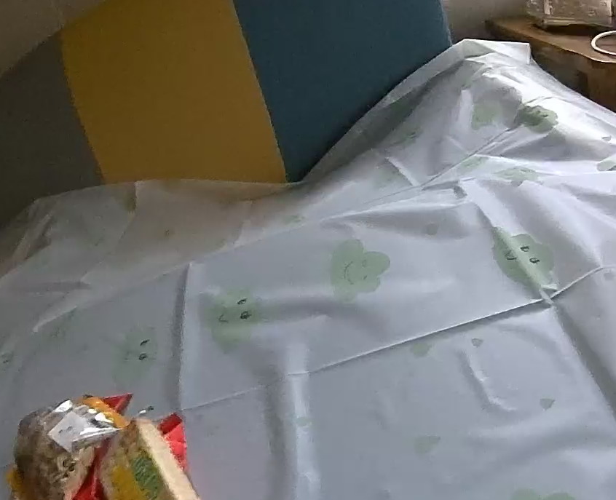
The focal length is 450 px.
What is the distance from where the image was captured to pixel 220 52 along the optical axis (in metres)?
0.805

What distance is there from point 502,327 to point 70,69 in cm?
96.3

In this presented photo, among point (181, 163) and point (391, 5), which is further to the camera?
point (181, 163)

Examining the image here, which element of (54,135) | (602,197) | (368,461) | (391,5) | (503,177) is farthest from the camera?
(54,135)

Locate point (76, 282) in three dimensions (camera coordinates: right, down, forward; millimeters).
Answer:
(-353, 27, 618)

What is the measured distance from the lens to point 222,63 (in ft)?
2.668

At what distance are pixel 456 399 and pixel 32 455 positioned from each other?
0.278 metres

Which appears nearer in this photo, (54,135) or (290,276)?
(290,276)

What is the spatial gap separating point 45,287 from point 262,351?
0.484 meters

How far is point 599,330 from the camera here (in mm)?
230

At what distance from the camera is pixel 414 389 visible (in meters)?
0.242

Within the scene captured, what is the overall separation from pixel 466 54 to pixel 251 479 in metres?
0.808

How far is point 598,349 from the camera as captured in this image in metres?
0.220

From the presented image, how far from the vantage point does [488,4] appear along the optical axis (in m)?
0.983

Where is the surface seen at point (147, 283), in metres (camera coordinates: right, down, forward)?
(-0.157, 0.025, 0.421)

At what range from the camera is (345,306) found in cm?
31.3

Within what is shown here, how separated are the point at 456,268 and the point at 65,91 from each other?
0.905 metres

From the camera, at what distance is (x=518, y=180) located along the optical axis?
37.1 cm

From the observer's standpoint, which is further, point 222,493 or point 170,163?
point 170,163

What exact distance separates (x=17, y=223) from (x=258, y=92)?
0.603 metres

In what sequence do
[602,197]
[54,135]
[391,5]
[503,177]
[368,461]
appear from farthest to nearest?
1. [54,135]
2. [391,5]
3. [503,177]
4. [602,197]
5. [368,461]

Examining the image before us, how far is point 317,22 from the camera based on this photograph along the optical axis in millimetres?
780

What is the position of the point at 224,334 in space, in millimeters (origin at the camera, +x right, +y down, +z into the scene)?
(-63, 61, 328)
